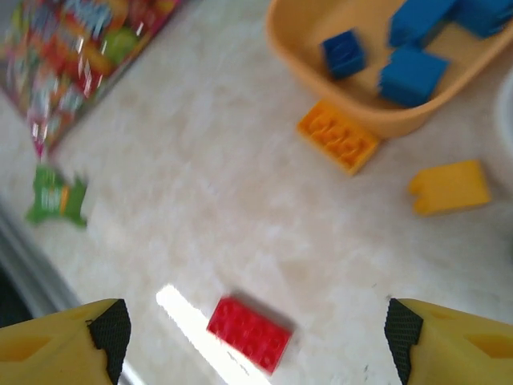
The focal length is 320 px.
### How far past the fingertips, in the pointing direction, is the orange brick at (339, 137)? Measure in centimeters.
around 19.1cm

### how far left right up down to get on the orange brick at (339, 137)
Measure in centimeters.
right by 7.0cm and up by 0.1cm

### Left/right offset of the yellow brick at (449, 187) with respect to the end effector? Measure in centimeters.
right by 13.6cm

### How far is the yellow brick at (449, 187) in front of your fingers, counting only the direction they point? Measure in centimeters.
around 13.2cm

